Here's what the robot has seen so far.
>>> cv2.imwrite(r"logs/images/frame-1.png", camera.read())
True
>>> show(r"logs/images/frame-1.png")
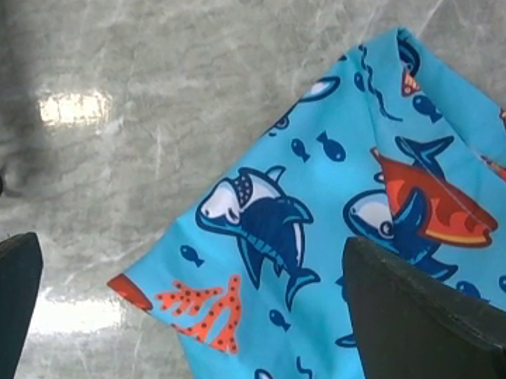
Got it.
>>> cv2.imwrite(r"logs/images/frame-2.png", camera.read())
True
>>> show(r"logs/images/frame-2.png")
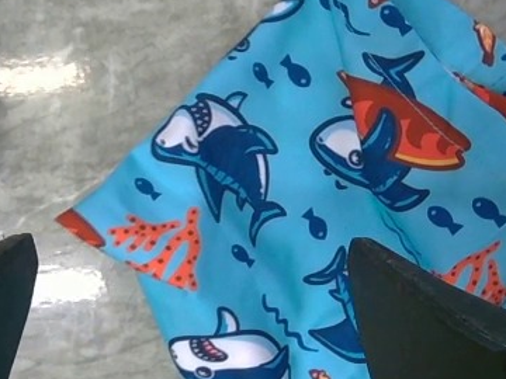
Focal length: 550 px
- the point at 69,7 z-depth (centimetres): 27.2
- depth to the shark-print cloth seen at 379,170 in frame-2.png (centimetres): 25.4
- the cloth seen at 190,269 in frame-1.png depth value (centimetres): 27.1
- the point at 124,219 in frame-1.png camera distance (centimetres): 30.7
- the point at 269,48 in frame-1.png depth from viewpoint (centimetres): 29.9
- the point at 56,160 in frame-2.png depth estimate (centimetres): 28.3
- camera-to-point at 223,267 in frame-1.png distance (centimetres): 27.2
